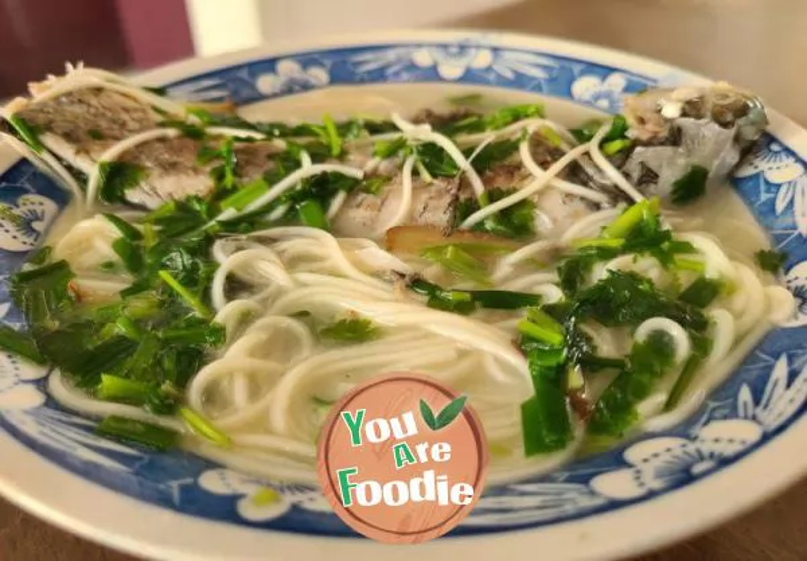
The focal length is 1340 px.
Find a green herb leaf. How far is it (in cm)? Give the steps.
Pixel: (634, 303)
Edge pixels: (577, 295), (705, 316)
Size in the image = √((705 - 577)² + (316 - 295)²) = 130 px
Physical size ≈ 3.8 cm
Depth = focal length · physical size / size in the image = 1340 · 3.8 / 130 = 39.2 cm
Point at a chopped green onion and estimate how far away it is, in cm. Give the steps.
Pixel: (545, 412)
Edge pixels: (530, 353), (546, 452)
Size in the image = √((546 - 530)² + (452 - 353)²) = 100 px
Physical size ≈ 2.7 cm
Depth = focal length · physical size / size in the image = 1340 · 2.7 / 100 = 36.2 cm
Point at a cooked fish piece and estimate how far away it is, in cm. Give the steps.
Pixel: (123, 121)
Edge pixels: (7, 108), (260, 175)
Size in the image = √((260 - 7)² + (175 - 108)²) = 262 px
Physical size ≈ 9.1 cm
Depth = focal length · physical size / size in the image = 1340 · 9.1 / 262 = 46.5 cm
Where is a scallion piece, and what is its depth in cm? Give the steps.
Pixel: (137, 432)
Edge pixels: (96, 427), (178, 440)
Size in the image = √((178 - 96)² + (440 - 427)²) = 83 px
Physical size ≈ 2.2 cm
Depth = focal length · physical size / size in the image = 1340 · 2.2 / 83 = 35.5 cm
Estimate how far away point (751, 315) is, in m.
0.39
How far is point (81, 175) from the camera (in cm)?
46.4
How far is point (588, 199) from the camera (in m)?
0.44
